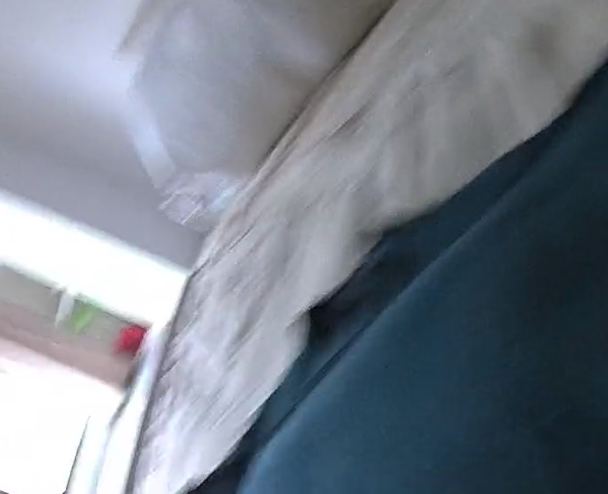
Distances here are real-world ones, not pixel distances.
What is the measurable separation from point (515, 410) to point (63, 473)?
9.004 feet

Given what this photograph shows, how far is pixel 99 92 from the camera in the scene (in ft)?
7.250

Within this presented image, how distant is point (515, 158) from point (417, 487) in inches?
6.62

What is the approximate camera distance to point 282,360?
0.475 metres

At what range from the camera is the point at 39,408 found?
2516 mm

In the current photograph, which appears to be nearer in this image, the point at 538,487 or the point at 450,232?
the point at 538,487

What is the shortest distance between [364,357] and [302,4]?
958mm

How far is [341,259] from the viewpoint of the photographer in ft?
1.494

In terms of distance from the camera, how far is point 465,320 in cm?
21.6

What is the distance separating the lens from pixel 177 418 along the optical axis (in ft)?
2.560

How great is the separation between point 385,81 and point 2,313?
8.103 ft

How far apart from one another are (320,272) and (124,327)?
2.311m

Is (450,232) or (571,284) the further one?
(450,232)

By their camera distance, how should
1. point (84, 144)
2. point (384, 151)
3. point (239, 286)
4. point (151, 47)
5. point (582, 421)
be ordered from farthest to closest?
point (84, 144), point (151, 47), point (239, 286), point (384, 151), point (582, 421)

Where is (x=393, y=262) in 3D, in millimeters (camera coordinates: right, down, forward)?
(54, 9, 327)

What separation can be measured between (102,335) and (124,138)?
3.225 feet

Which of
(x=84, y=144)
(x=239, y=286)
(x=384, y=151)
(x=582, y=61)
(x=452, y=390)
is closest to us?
(x=452, y=390)

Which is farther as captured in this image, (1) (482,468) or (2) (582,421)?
(1) (482,468)

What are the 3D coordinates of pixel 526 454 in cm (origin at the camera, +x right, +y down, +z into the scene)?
(7.1, 6.5, 15.3)

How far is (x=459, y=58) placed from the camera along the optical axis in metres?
0.473

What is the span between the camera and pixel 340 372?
11.51 inches

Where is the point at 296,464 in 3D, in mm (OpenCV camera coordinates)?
(-6, 120, 285)

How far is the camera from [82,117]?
2.277 meters
